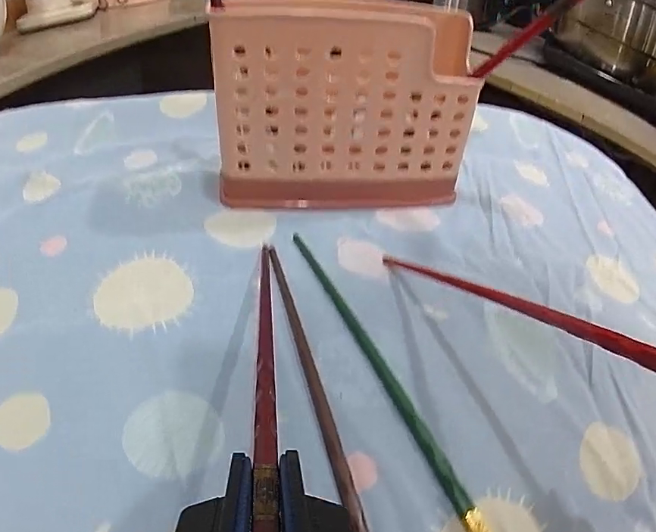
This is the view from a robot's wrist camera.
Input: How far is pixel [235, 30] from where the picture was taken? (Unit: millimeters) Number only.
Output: 251
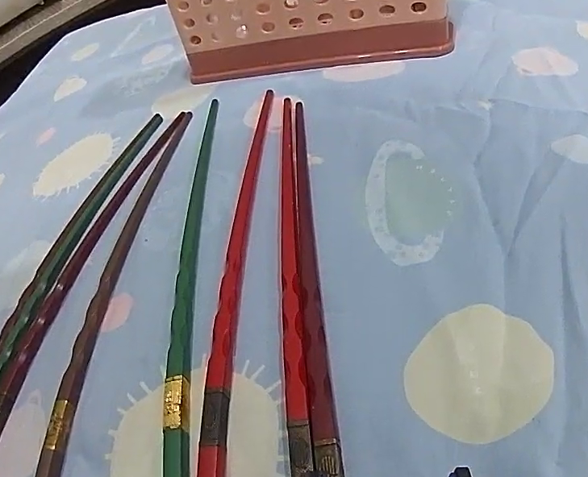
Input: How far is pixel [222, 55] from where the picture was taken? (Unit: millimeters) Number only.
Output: 334
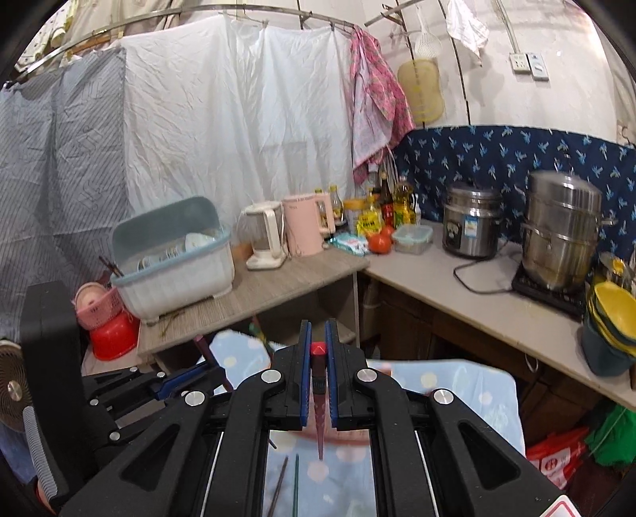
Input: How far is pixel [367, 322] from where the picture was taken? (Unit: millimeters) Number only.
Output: 1089
